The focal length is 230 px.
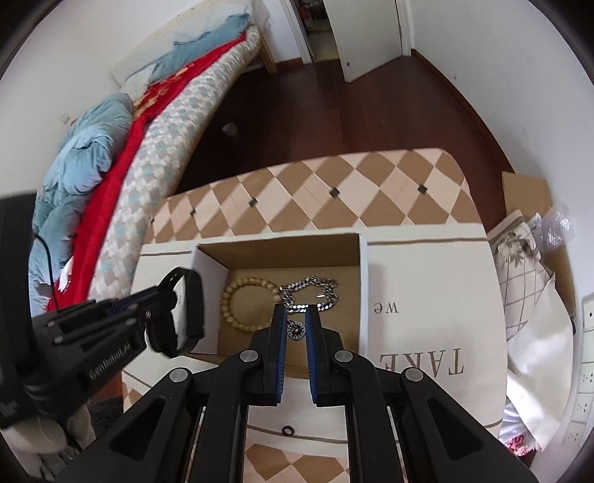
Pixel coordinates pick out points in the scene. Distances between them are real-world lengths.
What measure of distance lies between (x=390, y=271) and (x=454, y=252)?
86mm

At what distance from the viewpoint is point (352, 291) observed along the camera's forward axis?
240 mm

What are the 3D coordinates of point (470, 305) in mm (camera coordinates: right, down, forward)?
(192, 58, 193)

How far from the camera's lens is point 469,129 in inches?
30.73

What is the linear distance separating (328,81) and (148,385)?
174.3 cm

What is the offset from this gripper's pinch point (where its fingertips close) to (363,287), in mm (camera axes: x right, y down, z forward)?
(52, -10, 41)

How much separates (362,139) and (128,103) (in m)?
1.251

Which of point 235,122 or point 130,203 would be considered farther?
point 235,122

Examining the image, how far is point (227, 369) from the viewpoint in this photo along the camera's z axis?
0.218ft

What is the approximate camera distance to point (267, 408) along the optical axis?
0.213 m

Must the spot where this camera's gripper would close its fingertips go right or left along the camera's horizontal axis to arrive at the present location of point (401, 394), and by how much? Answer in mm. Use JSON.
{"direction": "right", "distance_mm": 32}

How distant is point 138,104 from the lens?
3.330 ft

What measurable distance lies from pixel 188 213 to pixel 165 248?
76 mm

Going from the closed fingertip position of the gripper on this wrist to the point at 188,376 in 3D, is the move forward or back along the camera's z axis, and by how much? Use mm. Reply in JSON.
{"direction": "back", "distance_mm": 68}

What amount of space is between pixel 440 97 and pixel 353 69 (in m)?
0.577

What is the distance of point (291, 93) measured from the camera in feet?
4.155

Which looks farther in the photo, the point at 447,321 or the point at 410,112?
the point at 410,112

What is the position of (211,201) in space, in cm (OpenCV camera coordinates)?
(-14.3, -8.8, 36.5)

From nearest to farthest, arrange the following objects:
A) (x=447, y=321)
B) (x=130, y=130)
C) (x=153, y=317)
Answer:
(x=153, y=317) → (x=447, y=321) → (x=130, y=130)

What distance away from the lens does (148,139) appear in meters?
0.544

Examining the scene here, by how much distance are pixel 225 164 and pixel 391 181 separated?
1043mm

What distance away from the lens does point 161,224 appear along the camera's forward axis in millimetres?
389

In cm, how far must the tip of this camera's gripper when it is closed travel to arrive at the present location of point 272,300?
13.9

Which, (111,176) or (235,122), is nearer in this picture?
(111,176)

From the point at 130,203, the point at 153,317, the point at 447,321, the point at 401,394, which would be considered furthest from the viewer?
the point at 130,203

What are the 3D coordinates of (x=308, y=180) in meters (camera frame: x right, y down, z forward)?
(0.019, -0.104, 0.319)

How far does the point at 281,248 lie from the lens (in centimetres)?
23.3
